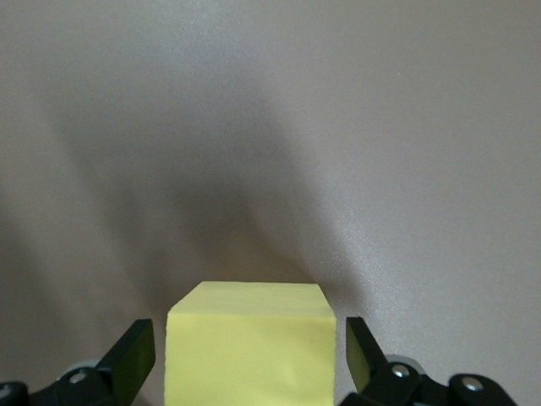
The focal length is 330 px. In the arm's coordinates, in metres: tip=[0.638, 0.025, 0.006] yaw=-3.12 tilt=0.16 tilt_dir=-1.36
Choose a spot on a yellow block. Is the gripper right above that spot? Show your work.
Yellow block: pixel (250, 342)
Going straight down, the gripper lands at: (251, 323)
Offset right in the image ≈ 0.004 m
Offset up in the image ≈ 0.009 m (measured parallel to the ground, though from here the point appears below the landing spot)
Image right, in the arm's axes = (cos(yaw), sin(yaw)) = (cos(-3.12), sin(-3.12)) = (-1.000, -0.022)
Image up, in the arm's axes = (-sin(yaw), cos(yaw)) = (0.022, -1.000)
Move = offset right · image right + offset up · image up = 0.004 · (-1.000, -0.022) + 0.009 · (0.022, -1.000) = (-0.004, -0.009) m
Target = tip + move = (0.638, 0.025) + (-0.004, -0.009) = (0.634, 0.016) m
Length of the move = √((-0.004)² + (-0.009)²) = 0.010 m
Lined up (within 0.02 m)? 0.010 < 0.02, so yes
